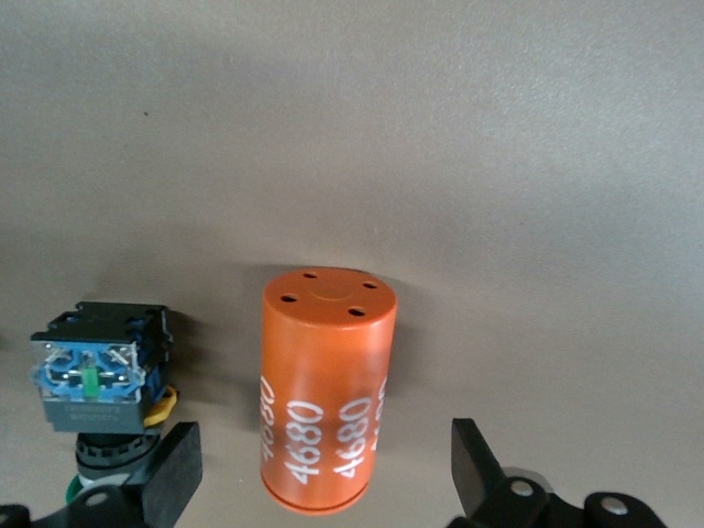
To line up on the upright orange cylinder at pixel (327, 386), the camera view shows the gripper should go up.
